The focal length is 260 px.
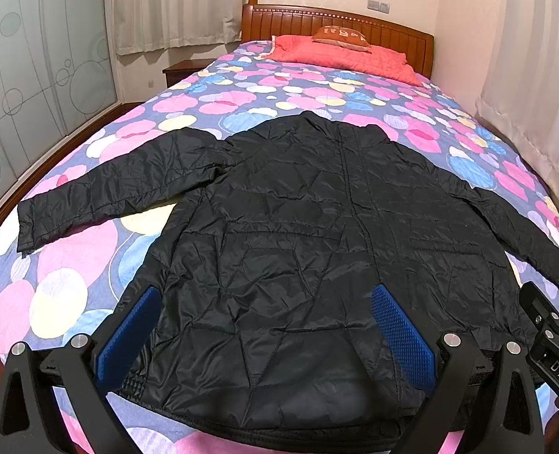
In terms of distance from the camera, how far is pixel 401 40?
4.300 feet

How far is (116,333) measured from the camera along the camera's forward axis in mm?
66

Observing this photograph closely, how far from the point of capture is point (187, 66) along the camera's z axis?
1.494m

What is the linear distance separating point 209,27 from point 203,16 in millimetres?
113

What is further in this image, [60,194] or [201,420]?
[60,194]

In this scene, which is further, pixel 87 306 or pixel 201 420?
pixel 87 306

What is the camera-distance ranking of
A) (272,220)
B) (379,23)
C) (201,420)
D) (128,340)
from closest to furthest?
(128,340) → (201,420) → (272,220) → (379,23)

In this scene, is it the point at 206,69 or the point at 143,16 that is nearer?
the point at 206,69

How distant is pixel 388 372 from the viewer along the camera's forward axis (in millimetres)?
194

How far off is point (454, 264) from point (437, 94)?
4.280 feet

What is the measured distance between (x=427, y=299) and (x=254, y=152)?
35.8 cm

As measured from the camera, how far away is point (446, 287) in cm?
27.0

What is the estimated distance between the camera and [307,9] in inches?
51.47

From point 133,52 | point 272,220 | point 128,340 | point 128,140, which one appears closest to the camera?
point 128,340

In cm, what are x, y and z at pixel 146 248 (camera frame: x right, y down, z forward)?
(-17.1, 3.0, 29.6)

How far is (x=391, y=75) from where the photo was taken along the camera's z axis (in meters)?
1.138

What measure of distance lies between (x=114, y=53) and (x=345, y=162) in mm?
2492

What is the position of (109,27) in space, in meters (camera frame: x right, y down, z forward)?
(-1.525, -1.798, 1.357)

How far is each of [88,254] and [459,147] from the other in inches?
36.11

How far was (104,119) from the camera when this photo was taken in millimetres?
1803

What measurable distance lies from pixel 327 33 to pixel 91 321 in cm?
165.4

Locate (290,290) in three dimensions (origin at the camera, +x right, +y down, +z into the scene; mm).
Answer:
(11, 65, 253)

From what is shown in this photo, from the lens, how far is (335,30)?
116.3cm
